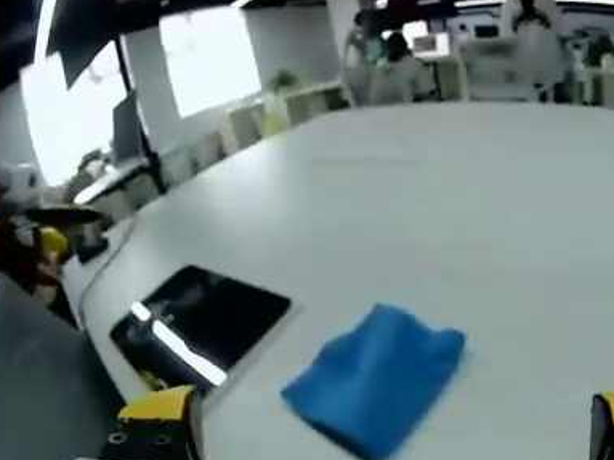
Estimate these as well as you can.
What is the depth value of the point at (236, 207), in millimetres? 631 mm
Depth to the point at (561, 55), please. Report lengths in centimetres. 172.5 cm
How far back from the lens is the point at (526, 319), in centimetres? 21.3 cm
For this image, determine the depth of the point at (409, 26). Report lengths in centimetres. 291.0 cm
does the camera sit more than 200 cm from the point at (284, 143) no
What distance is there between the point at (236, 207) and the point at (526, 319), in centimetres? 52.7 cm
